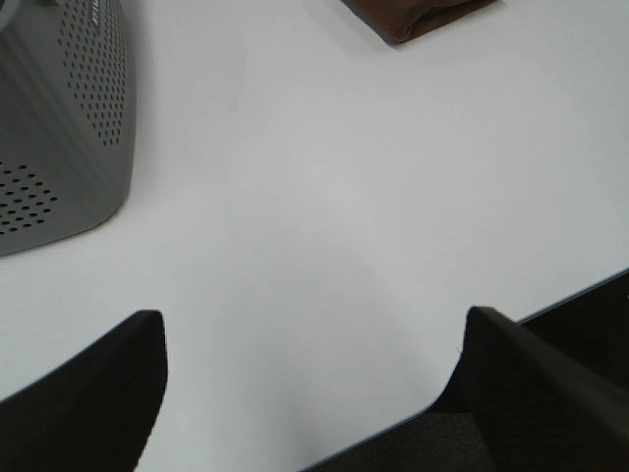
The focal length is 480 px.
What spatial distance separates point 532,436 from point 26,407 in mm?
86

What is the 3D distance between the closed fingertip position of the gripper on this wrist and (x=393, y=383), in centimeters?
23.8

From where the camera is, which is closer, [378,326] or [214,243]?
[378,326]

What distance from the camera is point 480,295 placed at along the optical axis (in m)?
0.366

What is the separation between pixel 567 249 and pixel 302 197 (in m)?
0.216

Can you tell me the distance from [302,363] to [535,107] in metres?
0.320

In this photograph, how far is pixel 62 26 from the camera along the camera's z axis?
13.67 inches

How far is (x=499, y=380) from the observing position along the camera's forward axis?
0.101 m

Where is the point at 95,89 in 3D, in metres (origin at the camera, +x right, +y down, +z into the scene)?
(-0.173, -0.099, 0.391)

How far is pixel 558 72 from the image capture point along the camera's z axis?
0.483 metres

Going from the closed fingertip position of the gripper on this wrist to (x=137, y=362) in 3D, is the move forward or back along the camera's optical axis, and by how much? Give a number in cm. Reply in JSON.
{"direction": "back", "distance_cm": 2.0}

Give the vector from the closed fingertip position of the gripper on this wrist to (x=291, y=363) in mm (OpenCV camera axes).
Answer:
(-15, 75, 227)

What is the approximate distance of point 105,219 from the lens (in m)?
0.416

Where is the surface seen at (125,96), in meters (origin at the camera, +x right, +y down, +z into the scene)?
(-0.177, -0.111, 0.462)

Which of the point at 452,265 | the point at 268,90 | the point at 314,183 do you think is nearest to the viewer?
the point at 452,265

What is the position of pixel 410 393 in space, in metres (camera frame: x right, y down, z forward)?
(0.066, 0.122, 0.332)

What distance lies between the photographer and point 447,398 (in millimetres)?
333

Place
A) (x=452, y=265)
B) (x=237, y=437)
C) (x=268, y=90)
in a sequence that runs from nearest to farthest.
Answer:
(x=237, y=437)
(x=452, y=265)
(x=268, y=90)

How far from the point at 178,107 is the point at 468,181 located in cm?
29.1

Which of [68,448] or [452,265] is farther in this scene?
[452,265]

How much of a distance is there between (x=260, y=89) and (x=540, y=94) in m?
0.273

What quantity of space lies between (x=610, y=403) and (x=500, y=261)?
31.9 centimetres

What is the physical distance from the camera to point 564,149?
433 mm

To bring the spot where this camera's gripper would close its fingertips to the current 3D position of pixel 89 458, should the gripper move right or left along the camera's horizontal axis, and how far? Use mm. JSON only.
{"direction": "left", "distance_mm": 37}

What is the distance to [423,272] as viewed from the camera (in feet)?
1.241

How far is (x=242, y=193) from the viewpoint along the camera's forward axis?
0.431 metres

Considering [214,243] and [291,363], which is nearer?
[291,363]
